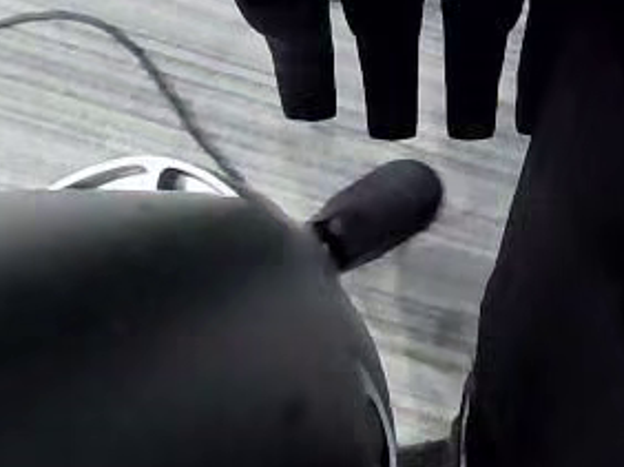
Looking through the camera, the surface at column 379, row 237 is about 60.9 cm away.
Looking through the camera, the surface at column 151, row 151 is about 66.6 cm away.
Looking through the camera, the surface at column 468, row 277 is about 60.5 cm away.
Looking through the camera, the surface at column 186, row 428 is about 8.2 cm away.
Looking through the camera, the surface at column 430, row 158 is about 60.7 cm away.
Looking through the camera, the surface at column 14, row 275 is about 8.0 cm away.
